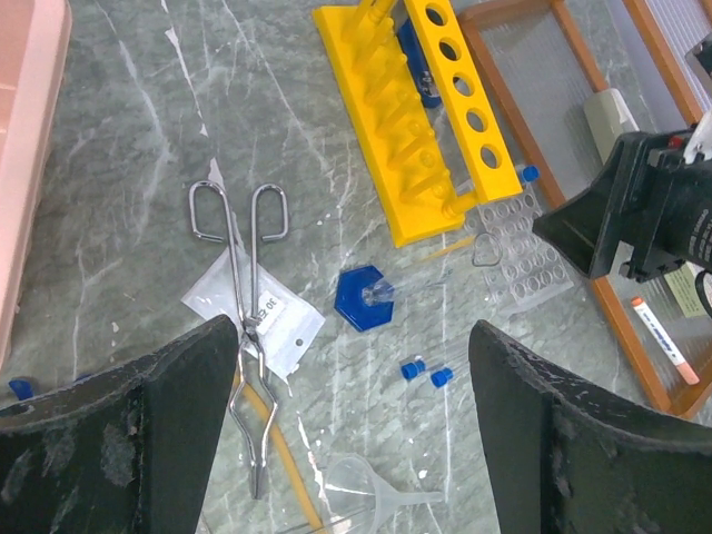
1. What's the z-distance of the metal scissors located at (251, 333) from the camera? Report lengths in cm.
Looking through the camera, the metal scissors located at (251, 333) is about 35.7 cm away.
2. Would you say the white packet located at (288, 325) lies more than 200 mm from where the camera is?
Yes
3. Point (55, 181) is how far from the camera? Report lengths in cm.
In camera coordinates, point (55, 181) has a depth of 33.5 cm.
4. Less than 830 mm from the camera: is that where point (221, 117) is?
Yes
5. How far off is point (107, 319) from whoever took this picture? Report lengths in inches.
The range from the camera to point (107, 319) is 13.0 in.
